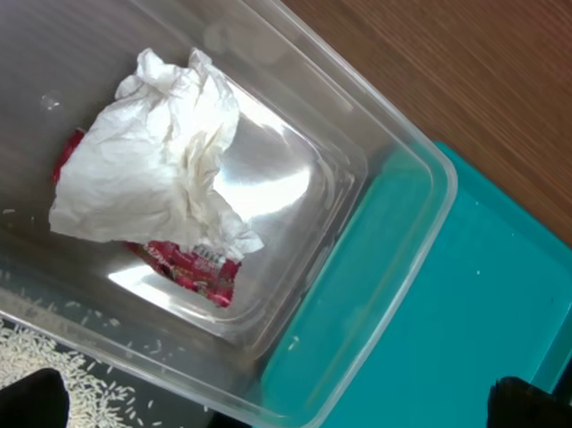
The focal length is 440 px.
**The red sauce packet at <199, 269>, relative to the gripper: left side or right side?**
left

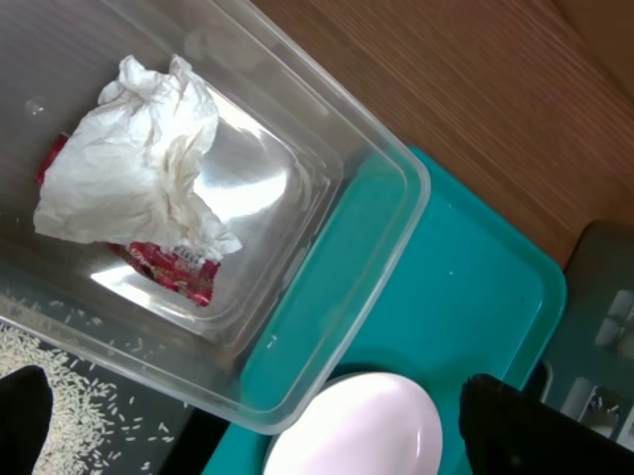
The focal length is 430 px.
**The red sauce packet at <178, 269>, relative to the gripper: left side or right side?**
left

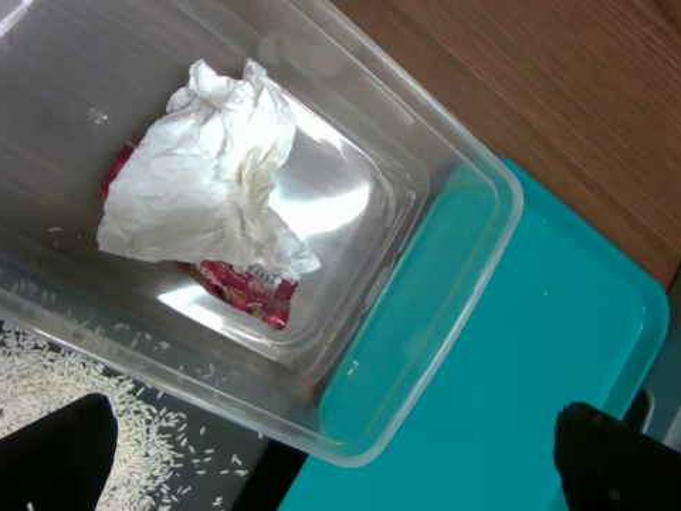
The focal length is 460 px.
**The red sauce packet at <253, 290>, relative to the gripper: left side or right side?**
left

